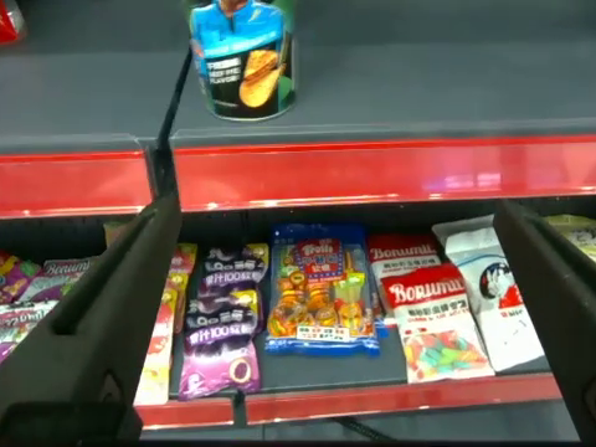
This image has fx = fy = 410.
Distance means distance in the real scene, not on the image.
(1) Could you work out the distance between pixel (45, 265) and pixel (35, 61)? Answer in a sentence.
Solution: The actual distance between pixel (45, 265) and pixel (35, 61) is close to 46.7 centimeters.
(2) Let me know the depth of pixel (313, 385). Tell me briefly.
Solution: The range from the camera to pixel (313, 385) is 54.0 centimeters.
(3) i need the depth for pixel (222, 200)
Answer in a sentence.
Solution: From the viewpoint of this photo, pixel (222, 200) is 25.1 centimeters away.
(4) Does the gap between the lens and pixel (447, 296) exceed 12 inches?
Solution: yep
